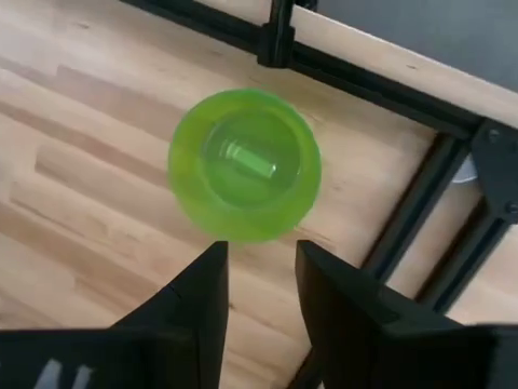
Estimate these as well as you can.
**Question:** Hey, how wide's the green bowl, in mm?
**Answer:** 136mm.

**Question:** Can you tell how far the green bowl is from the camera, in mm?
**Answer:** 319mm.

